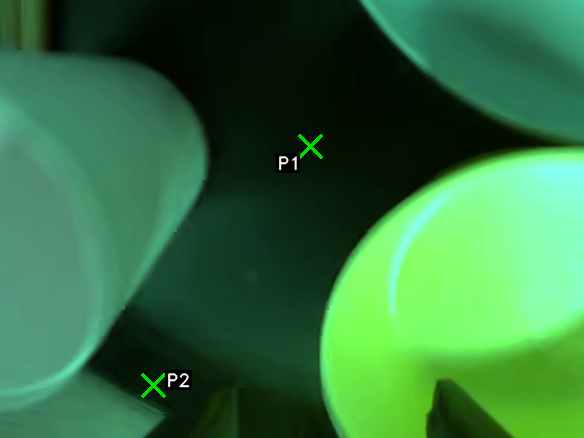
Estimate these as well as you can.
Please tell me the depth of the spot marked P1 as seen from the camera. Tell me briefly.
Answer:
Approximately 18 cm.
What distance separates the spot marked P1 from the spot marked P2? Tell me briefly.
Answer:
Best guess: 13 cm.
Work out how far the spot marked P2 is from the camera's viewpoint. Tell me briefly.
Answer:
Depth: 23 cm.
